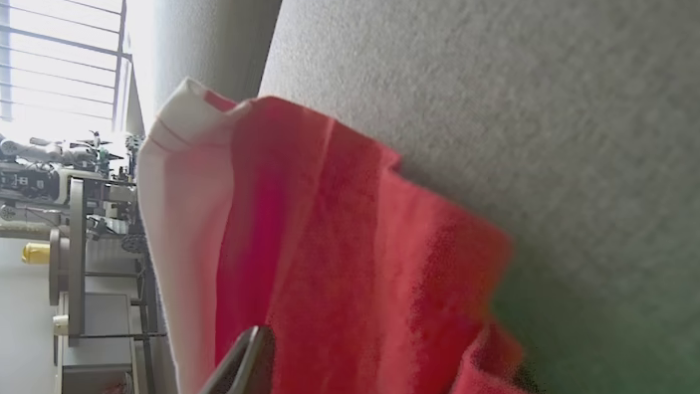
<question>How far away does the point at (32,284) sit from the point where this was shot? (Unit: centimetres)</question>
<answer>The depth is 265.9cm.</answer>
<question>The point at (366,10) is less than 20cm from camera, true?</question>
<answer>yes</answer>
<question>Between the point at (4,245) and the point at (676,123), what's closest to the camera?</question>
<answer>The point at (676,123) is the nearer one.</answer>
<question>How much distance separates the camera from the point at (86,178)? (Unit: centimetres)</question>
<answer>It's 223.4cm away.</answer>
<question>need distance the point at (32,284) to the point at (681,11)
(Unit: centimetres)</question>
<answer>Approximately 318.6cm.</answer>
